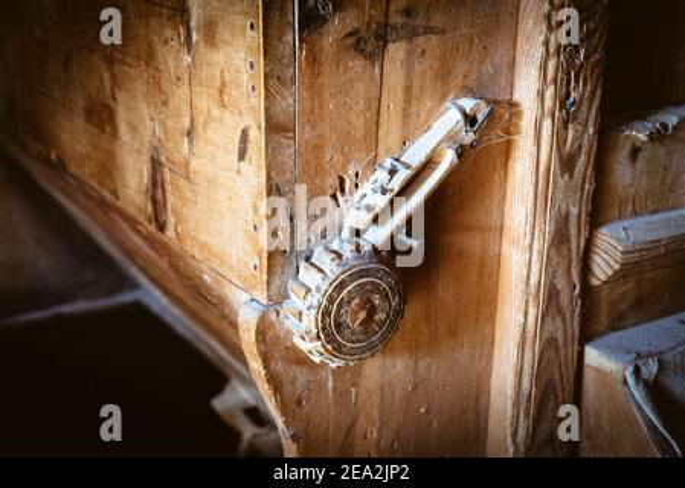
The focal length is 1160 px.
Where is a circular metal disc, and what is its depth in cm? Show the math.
Location: (360, 311)
Endpoints: (333, 356), (386, 267)
Apparent size = √((386 − 333)² + (356 − 267)²) = 104 px
Physical size ≈ 7.9 cm
Depth = focal length × physical size / apparent size = 1160 × 7.9 / 104 = 88.1 cm
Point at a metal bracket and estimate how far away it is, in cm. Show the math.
Location: (350, 263)
Endpoints: (310, 357), (466, 98)
Apparent size = √((466 − 310)² + (357 − 98)²) = 302 px
Physical size ≈ 23.0 cm
Depth = focal length × physical size / apparent size = 1160 × 23.0 / 302 = 88.3 cm
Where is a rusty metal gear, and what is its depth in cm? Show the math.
Location: (344, 304)
Endpoints: (322, 362), (363, 247)
Apparent size = √((363 − 322)² + (362 − 247)²) = 122 px
Physical size ≈ 9.2 cm
Depth = focal length × physical size / apparent size = 1160 × 9.2 / 122 = 87.5 cm
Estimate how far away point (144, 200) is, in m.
1.074
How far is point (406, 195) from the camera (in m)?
0.886
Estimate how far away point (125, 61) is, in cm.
103.4
